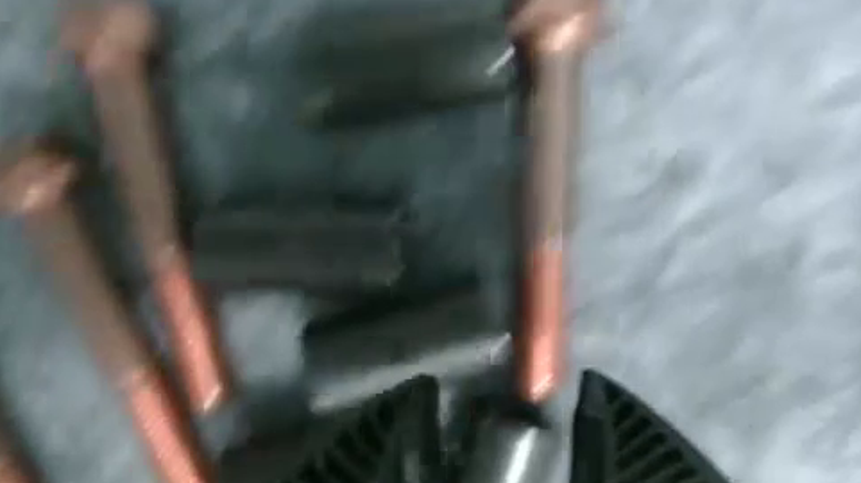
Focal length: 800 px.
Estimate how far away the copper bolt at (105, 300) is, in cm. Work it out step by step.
Real size ≈ 6.4 cm
Edge pixels: (9, 151), (202, 452)
Size in the image = √((202 - 9)² + (452 - 151)²) = 358 px
Distance = focal length · real size / size in the image = 800 · 6.4 / 358 = 14.3 cm
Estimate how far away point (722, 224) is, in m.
0.149
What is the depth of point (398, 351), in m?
0.138
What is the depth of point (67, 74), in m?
0.147
